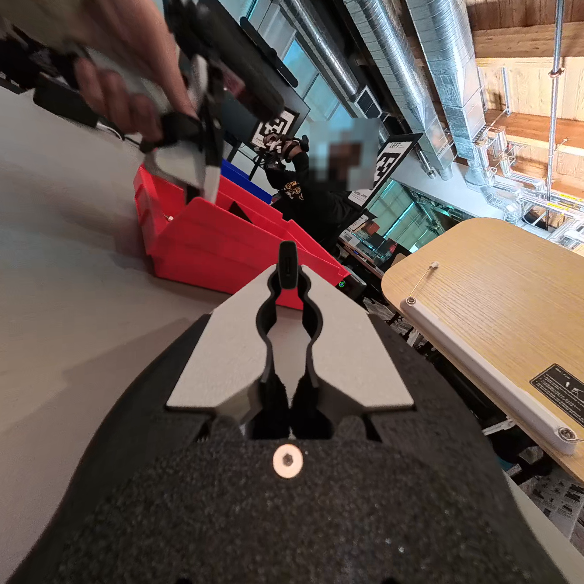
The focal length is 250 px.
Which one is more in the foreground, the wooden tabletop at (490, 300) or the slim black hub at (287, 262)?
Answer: slim black hub
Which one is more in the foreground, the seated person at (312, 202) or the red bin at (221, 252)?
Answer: red bin
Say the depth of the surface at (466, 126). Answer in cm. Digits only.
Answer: 337.4
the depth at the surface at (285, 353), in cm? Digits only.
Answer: 30.1
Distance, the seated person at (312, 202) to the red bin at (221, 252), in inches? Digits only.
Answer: 39.7
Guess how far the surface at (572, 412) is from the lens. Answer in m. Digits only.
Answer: 0.251
